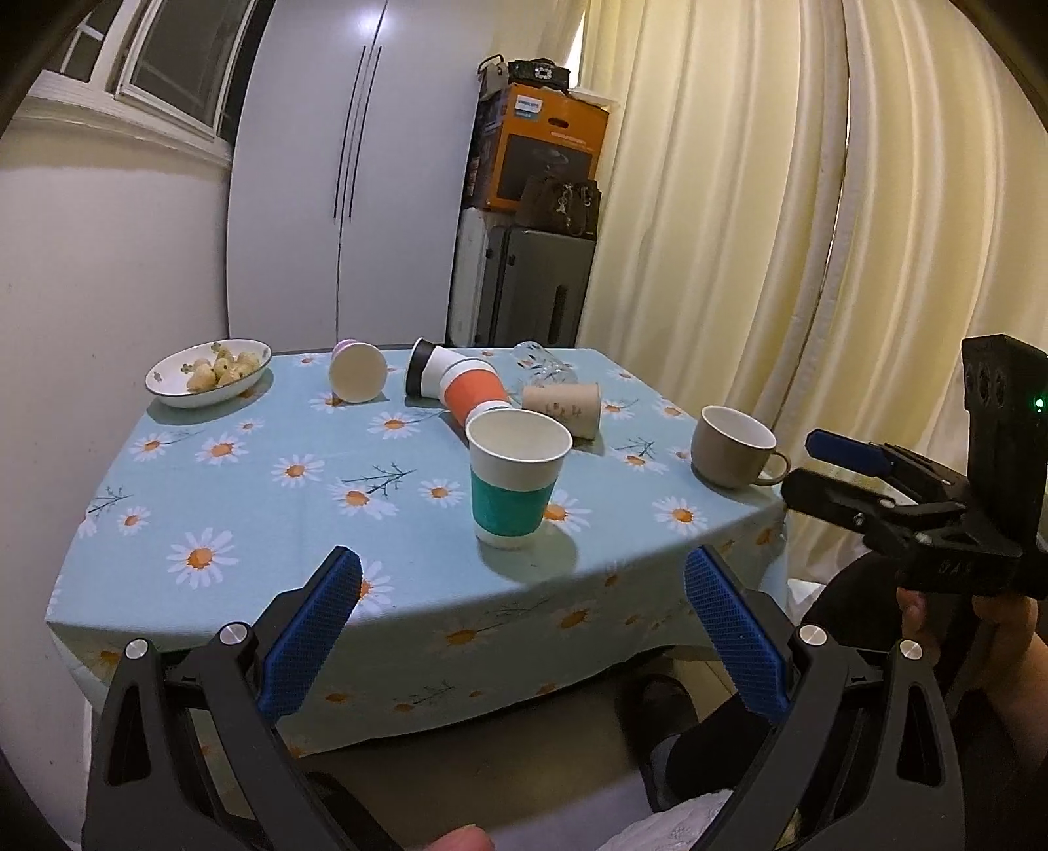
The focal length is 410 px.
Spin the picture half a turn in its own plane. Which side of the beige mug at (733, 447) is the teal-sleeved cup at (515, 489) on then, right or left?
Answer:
Right
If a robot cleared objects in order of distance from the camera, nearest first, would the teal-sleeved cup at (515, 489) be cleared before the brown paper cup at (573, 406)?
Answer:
Yes
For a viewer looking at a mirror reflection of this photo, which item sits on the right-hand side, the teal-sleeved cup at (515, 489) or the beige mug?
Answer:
The teal-sleeved cup
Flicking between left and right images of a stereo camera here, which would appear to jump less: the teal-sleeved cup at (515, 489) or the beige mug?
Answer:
The beige mug
